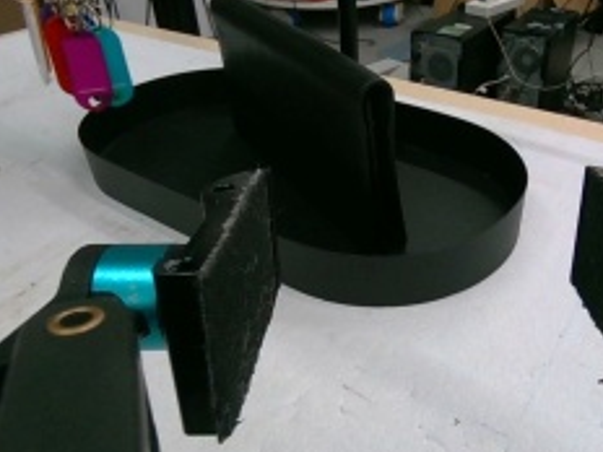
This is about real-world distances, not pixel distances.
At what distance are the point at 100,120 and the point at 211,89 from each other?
0.088m

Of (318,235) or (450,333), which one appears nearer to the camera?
(450,333)

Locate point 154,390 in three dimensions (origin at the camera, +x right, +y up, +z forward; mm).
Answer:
(-57, -65, 232)

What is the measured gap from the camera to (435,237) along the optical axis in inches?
11.69

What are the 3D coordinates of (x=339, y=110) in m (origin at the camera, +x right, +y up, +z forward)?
(0.018, 0.052, 0.254)

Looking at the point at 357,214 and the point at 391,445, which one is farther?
the point at 357,214

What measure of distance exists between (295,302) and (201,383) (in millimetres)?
186

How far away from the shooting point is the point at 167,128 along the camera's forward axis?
440 millimetres

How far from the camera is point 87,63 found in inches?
13.03

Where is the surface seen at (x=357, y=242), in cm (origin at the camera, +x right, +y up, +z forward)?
(3.0, -0.9, 29.5)

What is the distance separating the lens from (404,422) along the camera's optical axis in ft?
0.672

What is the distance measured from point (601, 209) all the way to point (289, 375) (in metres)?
0.160

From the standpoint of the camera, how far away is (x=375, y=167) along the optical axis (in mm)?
252

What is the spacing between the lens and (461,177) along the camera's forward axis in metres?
0.342

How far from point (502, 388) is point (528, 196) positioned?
0.149 metres

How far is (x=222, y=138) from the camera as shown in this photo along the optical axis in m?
0.420

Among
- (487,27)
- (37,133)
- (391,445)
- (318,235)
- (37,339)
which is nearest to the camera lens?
(37,339)

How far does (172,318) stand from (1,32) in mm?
2136

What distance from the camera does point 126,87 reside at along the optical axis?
0.343m

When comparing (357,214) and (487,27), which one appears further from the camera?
(487,27)

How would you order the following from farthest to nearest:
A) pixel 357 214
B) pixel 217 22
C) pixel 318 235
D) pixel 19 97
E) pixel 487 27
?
pixel 487 27
pixel 19 97
pixel 217 22
pixel 318 235
pixel 357 214

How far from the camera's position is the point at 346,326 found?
0.250 metres

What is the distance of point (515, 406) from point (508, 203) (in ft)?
0.451
